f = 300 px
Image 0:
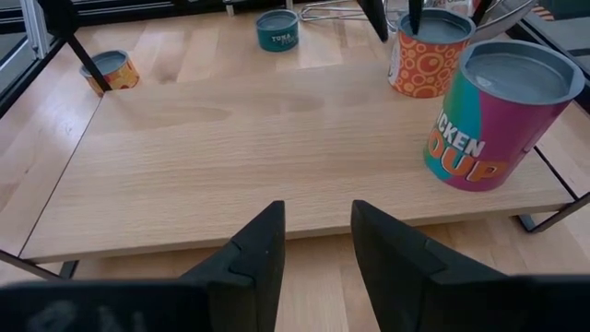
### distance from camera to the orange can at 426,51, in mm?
~259 millimetres.

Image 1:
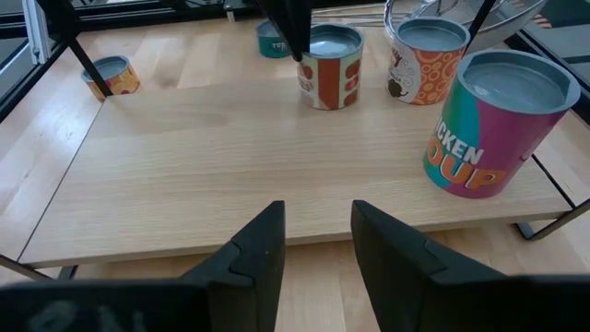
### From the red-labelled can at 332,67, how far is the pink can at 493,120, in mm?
~135 millimetres.

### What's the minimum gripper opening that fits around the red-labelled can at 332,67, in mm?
~56 millimetres.

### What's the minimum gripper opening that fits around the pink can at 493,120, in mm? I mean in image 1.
~68 millimetres.

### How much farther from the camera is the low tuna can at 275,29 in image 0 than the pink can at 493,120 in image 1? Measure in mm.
252 millimetres.

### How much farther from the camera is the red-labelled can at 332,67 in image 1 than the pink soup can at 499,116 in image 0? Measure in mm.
88 millimetres.

